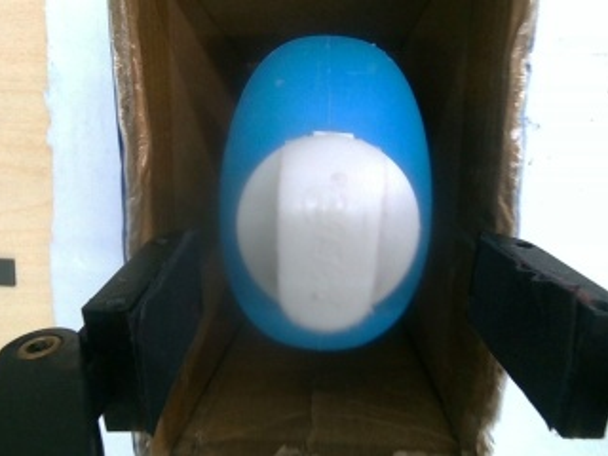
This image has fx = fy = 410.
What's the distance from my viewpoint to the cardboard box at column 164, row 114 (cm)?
Roughly 12.0 centimeters.
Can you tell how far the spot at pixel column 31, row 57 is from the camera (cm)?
Approximately 27.9 centimeters.
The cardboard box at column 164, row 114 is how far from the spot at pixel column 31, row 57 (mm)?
It's about 233 millimeters.
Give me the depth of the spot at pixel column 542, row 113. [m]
The spot at pixel column 542, row 113 sits about 0.255 meters away.
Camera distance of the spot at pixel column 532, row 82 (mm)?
253 millimeters.
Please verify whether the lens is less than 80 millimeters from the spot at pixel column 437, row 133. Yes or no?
no
